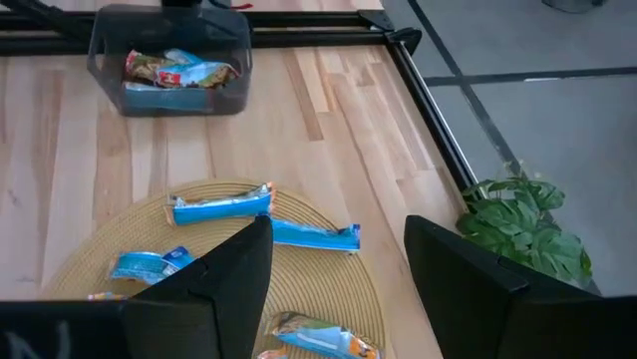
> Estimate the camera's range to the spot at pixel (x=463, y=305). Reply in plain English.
The distance between the lens and the spot at pixel (x=463, y=305) is 7.4 cm.
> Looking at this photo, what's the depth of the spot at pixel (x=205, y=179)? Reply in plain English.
The camera sees the spot at pixel (x=205, y=179) at a depth of 41.8 cm.
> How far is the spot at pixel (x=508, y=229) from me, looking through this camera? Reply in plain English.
Seen from the camera, the spot at pixel (x=508, y=229) lies at a depth of 31.9 cm.
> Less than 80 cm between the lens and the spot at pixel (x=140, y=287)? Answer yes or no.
Yes.
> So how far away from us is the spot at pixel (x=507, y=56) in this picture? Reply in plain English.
The z-distance from the camera to the spot at pixel (x=507, y=56) is 218.6 cm.
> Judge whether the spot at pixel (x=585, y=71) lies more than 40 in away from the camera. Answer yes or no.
Yes.
